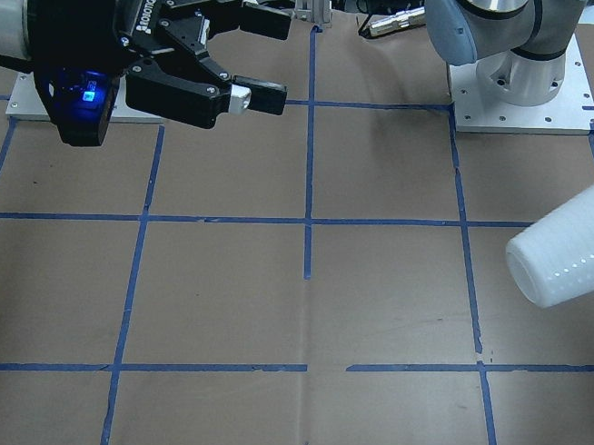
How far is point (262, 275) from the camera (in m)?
0.918
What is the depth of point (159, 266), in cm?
91.8
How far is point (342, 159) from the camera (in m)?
1.031
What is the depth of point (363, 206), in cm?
98.9
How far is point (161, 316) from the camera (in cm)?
87.9
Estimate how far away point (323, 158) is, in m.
1.029
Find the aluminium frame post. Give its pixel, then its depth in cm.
(313, 3), 116.0 cm
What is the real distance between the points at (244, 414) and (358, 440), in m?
0.150
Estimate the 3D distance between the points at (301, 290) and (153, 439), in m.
0.278
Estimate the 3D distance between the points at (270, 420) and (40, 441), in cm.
28.4
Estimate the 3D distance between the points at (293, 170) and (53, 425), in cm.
50.5
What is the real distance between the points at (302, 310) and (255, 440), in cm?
19.1
